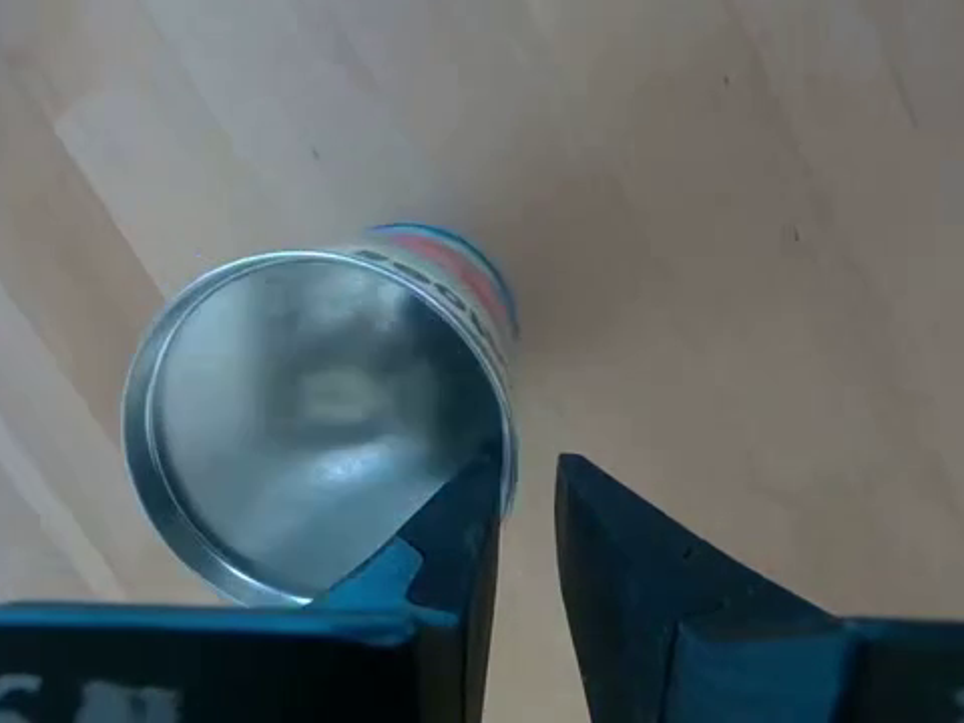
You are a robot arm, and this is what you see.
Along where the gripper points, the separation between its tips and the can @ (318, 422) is 23 mm.
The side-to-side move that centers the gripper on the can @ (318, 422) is 40 mm to the left.
